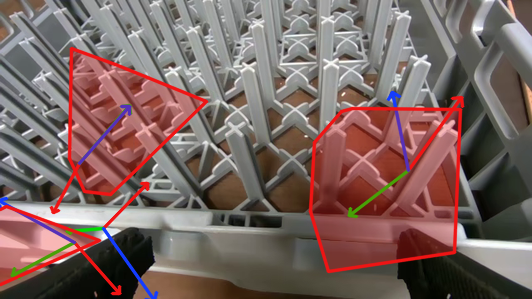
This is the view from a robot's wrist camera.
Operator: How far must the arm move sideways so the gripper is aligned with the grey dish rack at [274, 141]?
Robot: Right: 6 mm.
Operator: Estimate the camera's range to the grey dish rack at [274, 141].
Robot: ~247 mm.
